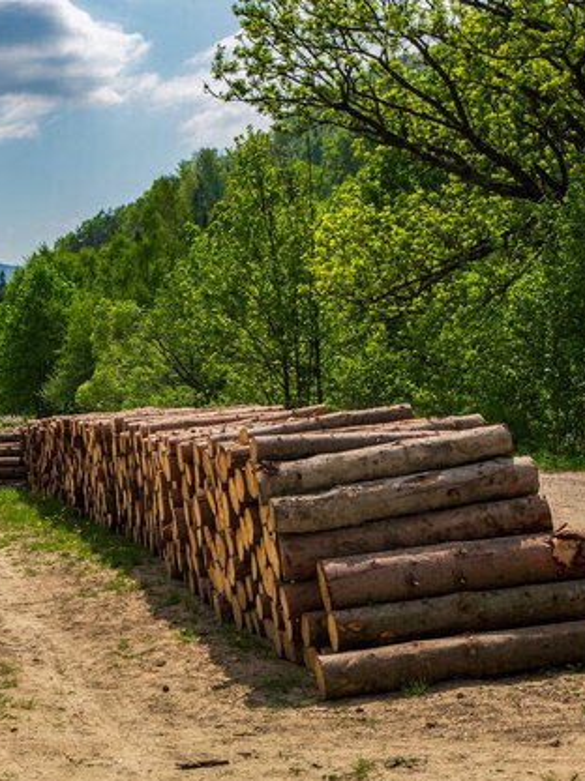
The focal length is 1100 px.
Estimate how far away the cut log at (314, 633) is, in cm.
863.3
